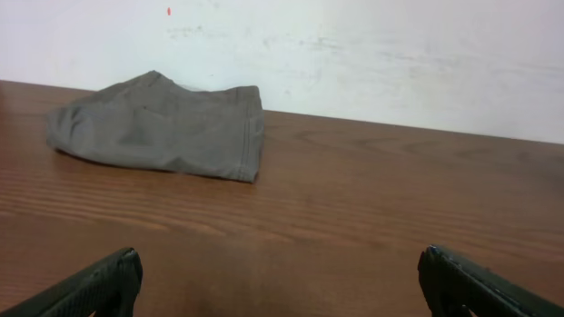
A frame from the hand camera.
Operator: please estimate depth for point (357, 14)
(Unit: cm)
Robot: 51.0 cm
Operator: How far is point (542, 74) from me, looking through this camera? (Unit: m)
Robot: 0.568 m
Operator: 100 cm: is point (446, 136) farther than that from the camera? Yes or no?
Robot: no
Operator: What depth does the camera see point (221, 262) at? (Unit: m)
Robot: 0.285 m
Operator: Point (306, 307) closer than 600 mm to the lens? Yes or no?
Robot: yes
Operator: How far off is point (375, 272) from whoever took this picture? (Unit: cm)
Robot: 29.8 cm
